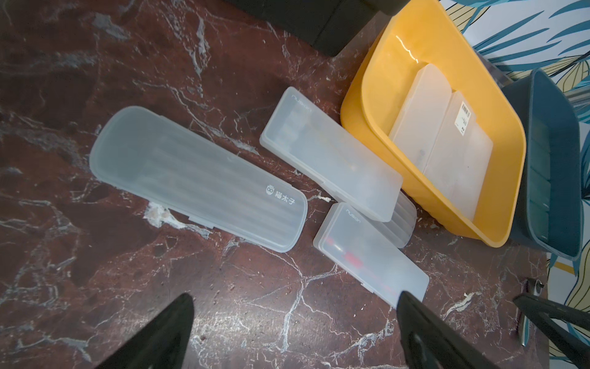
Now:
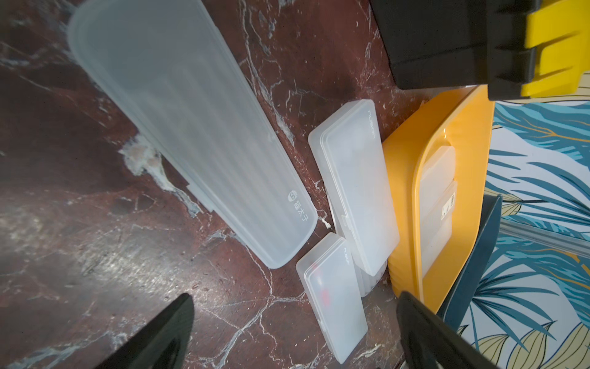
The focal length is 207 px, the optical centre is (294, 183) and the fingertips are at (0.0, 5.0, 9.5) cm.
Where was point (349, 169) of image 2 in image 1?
[304, 147]
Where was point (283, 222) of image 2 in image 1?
[276, 213]
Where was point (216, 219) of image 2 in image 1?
[224, 233]
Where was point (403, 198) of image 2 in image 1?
[378, 141]
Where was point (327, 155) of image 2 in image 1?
[276, 147]
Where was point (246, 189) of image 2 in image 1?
[235, 202]
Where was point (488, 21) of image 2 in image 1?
out of view
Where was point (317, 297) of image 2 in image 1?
[344, 263]
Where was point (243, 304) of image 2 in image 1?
[279, 291]
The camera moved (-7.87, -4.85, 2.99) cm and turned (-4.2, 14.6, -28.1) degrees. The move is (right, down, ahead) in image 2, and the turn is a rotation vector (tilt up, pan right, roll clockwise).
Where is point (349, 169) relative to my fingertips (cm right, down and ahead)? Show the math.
In image 1: (304, 147)
Lens distortion: small
Without the rotation = (304, 147) rotated by (4.2, -14.6, 28.1) degrees = (273, 128)
Shift in x = 273 − 349 = -76 px
Pixels from centre = 273 − 294 = -21 px
Depth = (focal length × move right − pixels from centre × move ahead) / shift = (207 × (-7.87) − (-21) × 2.99) / (-76) = (-1629.09 − (-62.79)) / (-76) = -1566.3 / (-76) = 20.6 cm
Right of the camera = (x − centre x) × depth / focal length = (349 − 294) × 20.6 / 207 = 5.5 cm
Down from the camera = (y − centre y) × depth / focal length = (169 − 183) × 20.6 / 207 = -1.4 cm
From the fingertips = (right, down, depth) − fingertips = (5.5, -1.4, 20.6) − (0.0, 5.0, 9.5) = (5.5, -6.4, 11.1) cm
If I closed now, would that point be between the fingertips? no
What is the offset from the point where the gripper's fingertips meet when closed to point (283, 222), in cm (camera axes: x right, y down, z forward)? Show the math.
In image 1: (276, 213)
Lens distortion: small
Without the rotation = (276, 213) rotated by (4.2, -14.6, 28.1) degrees = (214, 174)
Shift in x = 214 − 283 = -69 px
Pixels from centre = 214 − 294 = -80 px
Depth = (focal length × move right − pixels from centre × move ahead) / shift = (207 × (-7.87) − (-80) × 2.99) / (-69) = (-1629.09 − (-239.2)) / (-69) = -1389.89 / (-69) = 20.1 cm
Right of the camera ≈ -1.0 cm
Down from the camera ≈ 3.5 cm
From the fingertips = (right, down, depth) − fingertips = (-1.0, 3.5, 20.1) − (0.0, 5.0, 9.5) = (-1.0, -1.5, 10.6) cm
If I closed now, would that point be between the fingertips? no
